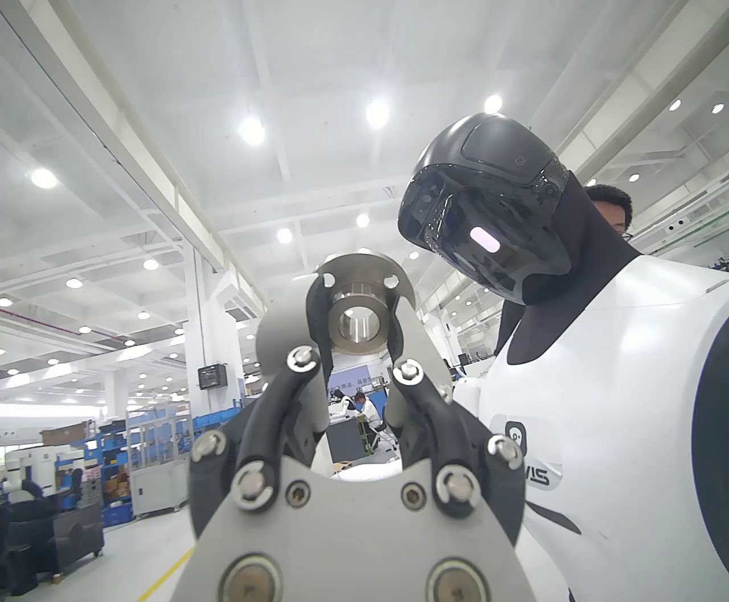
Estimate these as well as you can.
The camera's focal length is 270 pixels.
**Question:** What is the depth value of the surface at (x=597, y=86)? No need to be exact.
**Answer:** 456 cm

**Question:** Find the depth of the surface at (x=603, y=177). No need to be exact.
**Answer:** 589 cm

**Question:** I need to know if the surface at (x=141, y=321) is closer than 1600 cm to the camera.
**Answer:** yes

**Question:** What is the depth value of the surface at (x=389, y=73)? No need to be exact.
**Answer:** 405 cm

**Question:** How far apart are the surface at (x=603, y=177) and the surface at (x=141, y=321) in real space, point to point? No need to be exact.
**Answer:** 1176 cm

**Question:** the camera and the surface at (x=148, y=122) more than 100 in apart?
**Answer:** yes

